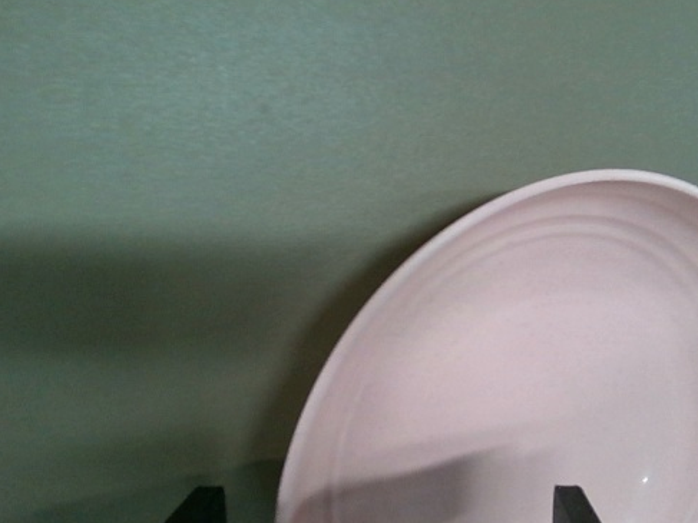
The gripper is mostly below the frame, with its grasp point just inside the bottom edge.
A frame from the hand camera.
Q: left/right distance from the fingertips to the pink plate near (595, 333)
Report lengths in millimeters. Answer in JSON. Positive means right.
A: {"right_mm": 69}
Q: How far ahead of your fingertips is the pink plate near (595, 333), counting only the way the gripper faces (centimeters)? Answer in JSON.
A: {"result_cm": 3.1}
